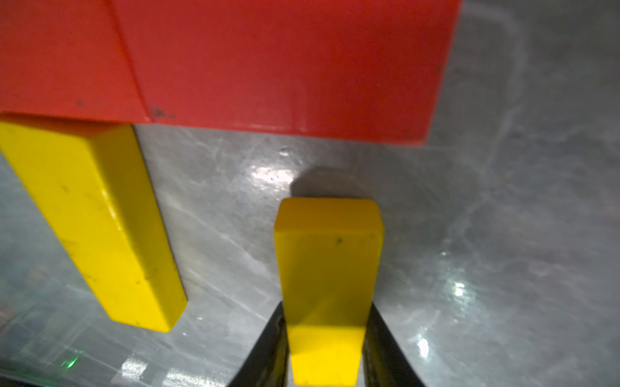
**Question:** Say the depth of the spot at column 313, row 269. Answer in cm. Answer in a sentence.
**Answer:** The camera sees the spot at column 313, row 269 at a depth of 6.6 cm.

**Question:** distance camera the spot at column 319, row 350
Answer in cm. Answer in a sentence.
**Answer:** The z-distance from the camera to the spot at column 319, row 350 is 8.8 cm.

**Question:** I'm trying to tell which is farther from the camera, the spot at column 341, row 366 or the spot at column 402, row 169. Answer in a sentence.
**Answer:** Ranking the spot at column 341, row 366 and the spot at column 402, row 169 by depth, the farther comes out as the spot at column 341, row 366.

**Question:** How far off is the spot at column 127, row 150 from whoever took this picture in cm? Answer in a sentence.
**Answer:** The spot at column 127, row 150 lies at roughly 6.7 cm from the camera.

